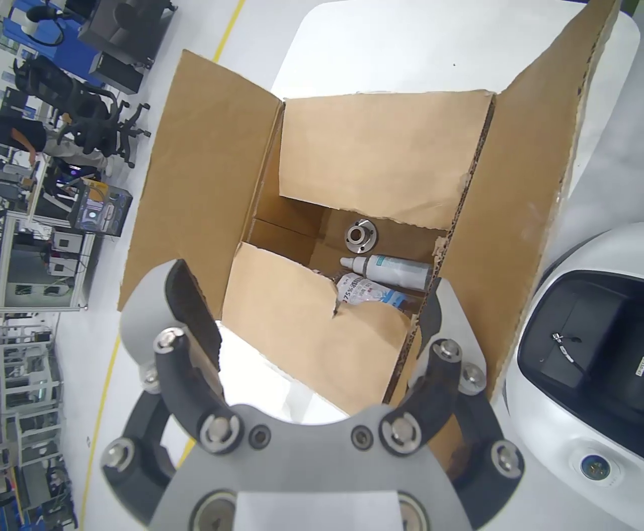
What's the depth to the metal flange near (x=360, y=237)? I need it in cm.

37.6

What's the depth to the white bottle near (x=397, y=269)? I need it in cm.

31.7

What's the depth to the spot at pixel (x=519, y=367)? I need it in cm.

50.5

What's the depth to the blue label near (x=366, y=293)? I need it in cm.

31.4

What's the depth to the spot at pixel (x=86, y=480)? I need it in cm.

261.2

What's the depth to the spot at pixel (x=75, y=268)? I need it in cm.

249.6

